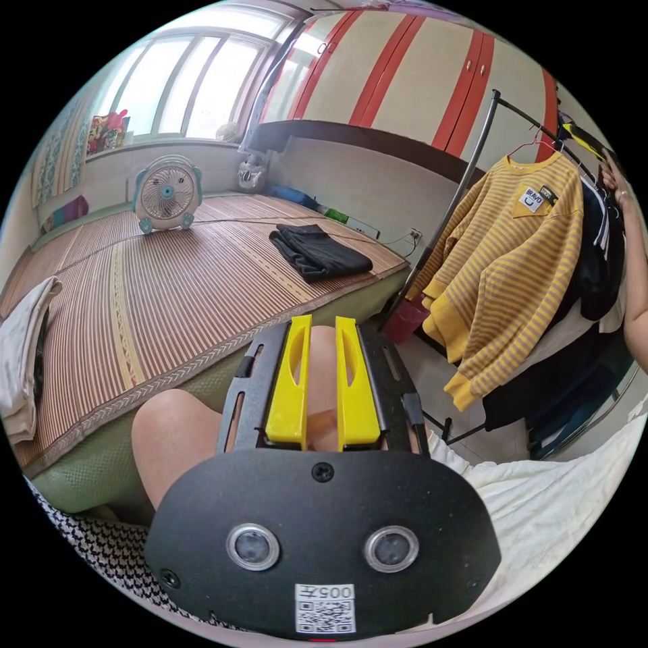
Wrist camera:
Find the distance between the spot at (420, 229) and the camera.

143 cm

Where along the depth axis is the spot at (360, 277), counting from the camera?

85 cm

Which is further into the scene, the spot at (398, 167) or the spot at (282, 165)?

the spot at (282, 165)

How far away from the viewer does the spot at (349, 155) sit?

142 cm

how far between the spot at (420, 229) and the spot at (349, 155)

103 cm

